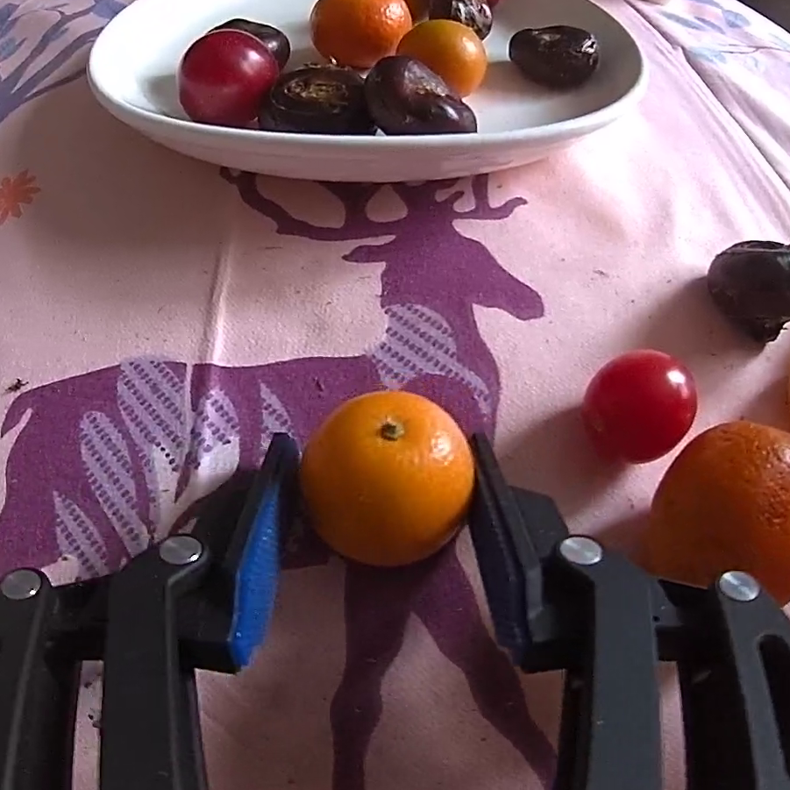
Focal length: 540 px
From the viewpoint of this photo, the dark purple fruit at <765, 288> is 0.131 meters away.
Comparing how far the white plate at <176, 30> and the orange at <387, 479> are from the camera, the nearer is the orange.
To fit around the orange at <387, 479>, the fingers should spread 0.035 meters.
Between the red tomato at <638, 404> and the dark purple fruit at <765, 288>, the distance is 0.065 meters.
